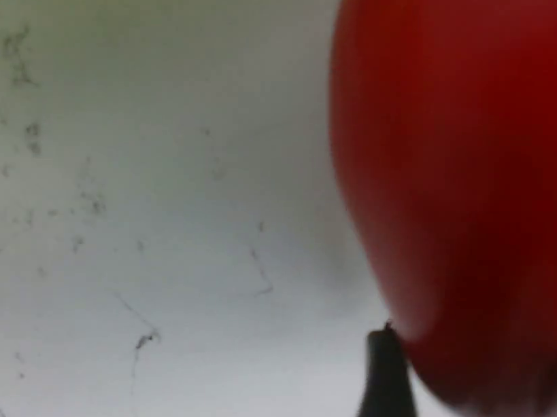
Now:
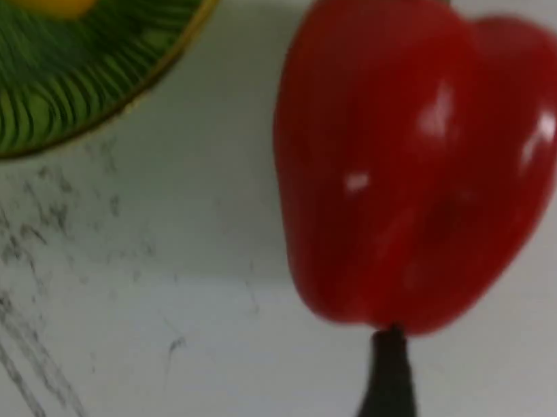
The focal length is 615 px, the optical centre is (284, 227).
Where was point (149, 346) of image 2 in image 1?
[101, 341]
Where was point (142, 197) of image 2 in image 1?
[76, 124]
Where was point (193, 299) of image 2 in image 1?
[164, 275]
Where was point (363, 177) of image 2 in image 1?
moved
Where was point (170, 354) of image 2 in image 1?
[133, 352]
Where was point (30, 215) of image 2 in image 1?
out of view
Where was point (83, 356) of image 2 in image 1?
[4, 357]
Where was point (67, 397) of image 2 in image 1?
out of view
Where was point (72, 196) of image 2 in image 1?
out of view
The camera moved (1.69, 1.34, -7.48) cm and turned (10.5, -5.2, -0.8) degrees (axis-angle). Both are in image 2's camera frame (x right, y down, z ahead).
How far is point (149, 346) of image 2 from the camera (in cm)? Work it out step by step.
Same point in image 1: (101, 341)
Lens distortion: small
With the camera's turn undone = (101, 341) rotated by (-10.5, 5.2, 0.8) degrees = (150, 457)
Shift in y = 457 - 346 = 111 px
Pixels from centre = 457 - 227 = 230 px
Depth = (focal length * move down - pixels from centre * move ahead) / shift = (615 * 1.34 - 230 * (-7.48)) / 111 = (824.1 - (-1720.4)) / 111 = 2544.5 / 111 = 22.9 cm
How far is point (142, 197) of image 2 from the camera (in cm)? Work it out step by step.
Same point in image 1: (76, 124)
Lens distortion: small
With the camera's turn undone = (76, 124) rotated by (-10.5, 5.2, 0.8) degrees = (140, 236)
Shift in y = 236 - 197 = 39 px
Pixels from centre = 236 - 227 = 9 px
Depth = (focal length * move down - pixels from centre * move ahead) / shift = (615 * 1.34 - 9 * (-7.48)) / 39 = (824.1 - (-67.32)) / 39 = 891.42 / 39 = 22.9 cm
